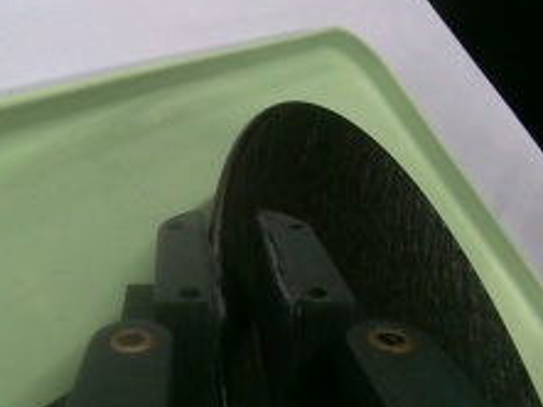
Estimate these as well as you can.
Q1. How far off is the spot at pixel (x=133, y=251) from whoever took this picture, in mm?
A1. 149 millimeters

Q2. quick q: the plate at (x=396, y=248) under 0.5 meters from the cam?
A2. Yes

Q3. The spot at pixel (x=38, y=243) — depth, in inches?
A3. 5.1 inches

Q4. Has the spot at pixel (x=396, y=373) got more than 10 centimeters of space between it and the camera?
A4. No

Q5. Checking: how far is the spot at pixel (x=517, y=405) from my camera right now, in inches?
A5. 7.3 inches

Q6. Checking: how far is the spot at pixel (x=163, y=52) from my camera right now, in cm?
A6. 20.8 centimeters

